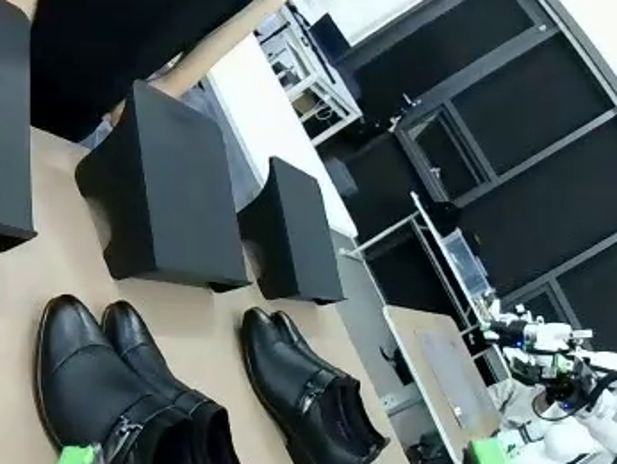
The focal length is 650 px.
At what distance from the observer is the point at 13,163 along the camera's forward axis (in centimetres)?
52.4

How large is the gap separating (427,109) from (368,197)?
34.57 inches

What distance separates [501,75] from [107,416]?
16.592 ft

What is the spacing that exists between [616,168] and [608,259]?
697 millimetres

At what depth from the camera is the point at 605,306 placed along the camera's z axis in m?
4.484

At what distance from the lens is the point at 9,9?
56.7cm

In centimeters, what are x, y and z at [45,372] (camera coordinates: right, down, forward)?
(-22.7, 11.8, 51.6)

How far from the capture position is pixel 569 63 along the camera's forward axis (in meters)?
4.794

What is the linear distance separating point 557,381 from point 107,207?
0.862 metres

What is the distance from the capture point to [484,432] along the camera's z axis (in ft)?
7.943

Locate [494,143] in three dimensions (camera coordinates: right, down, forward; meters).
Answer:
(1.485, -0.715, 4.991)

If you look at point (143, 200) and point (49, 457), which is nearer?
point (49, 457)

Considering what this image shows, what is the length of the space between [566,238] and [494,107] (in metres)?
1.189

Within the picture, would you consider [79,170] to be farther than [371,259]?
No

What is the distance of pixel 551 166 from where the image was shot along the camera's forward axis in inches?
187.86

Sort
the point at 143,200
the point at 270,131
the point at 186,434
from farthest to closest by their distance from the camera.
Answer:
the point at 270,131 > the point at 143,200 > the point at 186,434

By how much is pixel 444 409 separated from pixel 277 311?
1303mm

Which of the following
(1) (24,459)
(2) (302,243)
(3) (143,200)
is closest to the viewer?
(1) (24,459)

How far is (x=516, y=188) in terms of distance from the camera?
487.8 cm

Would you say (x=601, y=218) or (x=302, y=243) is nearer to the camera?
(x=302, y=243)

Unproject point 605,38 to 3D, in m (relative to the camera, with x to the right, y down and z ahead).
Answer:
(2.198, -1.460, 4.318)

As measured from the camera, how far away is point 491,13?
512.4 centimetres

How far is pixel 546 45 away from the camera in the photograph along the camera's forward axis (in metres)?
4.890
